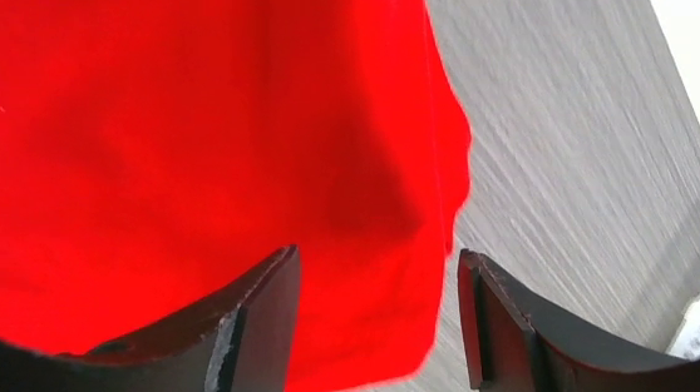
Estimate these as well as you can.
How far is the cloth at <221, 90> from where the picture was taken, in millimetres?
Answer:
176mm
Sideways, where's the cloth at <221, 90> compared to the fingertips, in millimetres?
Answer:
Left by 59mm
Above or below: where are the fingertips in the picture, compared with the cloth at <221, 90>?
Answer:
Below
